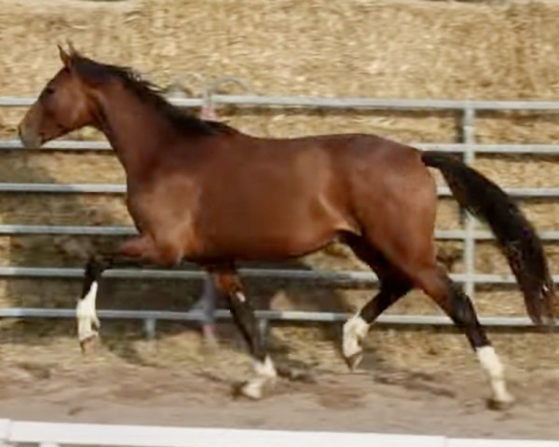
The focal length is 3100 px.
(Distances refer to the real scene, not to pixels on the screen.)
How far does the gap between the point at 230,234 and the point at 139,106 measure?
105 centimetres

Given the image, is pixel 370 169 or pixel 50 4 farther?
pixel 50 4

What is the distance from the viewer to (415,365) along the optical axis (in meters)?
17.8

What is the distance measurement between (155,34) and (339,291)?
220 cm

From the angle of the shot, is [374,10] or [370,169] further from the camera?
[374,10]

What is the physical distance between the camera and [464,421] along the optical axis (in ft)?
49.1

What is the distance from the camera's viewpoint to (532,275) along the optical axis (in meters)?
15.6

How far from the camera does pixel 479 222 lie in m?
16.3

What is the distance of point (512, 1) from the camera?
1964cm

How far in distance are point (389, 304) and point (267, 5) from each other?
11.1ft

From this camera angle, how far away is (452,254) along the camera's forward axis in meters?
18.0

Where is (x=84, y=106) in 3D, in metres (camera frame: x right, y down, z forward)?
(-1.05, -0.63, 16.70)

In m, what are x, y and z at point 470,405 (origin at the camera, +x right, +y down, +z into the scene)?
(0.97, 0.92, 15.73)

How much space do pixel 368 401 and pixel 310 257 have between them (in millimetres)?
2451

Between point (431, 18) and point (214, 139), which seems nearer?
point (214, 139)

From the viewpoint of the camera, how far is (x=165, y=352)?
18.2 meters

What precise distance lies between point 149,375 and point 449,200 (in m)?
2.17

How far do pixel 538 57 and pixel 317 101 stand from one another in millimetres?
1637

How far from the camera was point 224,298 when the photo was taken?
17.8 m

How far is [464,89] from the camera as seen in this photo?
1877cm

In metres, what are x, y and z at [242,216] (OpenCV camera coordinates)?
(-0.19, -0.04, 15.98)
